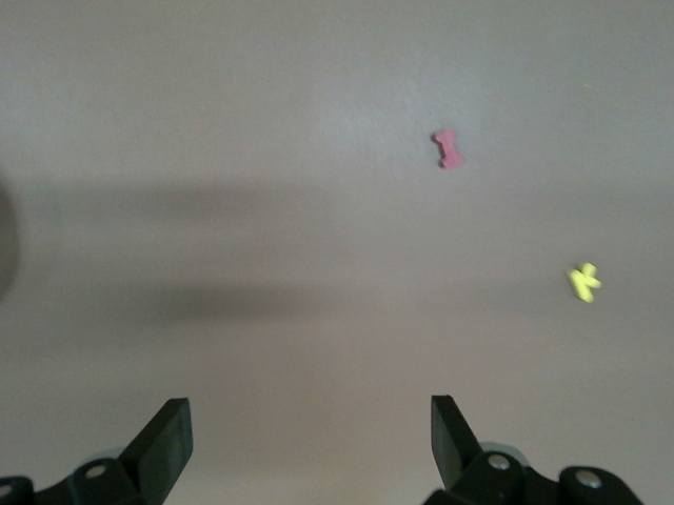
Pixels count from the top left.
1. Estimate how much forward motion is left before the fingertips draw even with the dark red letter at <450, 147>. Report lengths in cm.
19.3 cm.
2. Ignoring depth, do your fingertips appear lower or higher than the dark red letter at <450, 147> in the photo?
Lower.
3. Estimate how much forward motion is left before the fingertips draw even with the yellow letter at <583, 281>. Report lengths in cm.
21.3 cm.
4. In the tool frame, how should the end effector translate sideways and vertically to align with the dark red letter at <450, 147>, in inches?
Right by 4.2 in, up by 5.0 in.
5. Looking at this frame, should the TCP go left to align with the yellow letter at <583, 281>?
No.
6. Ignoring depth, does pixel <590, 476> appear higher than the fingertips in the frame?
No.
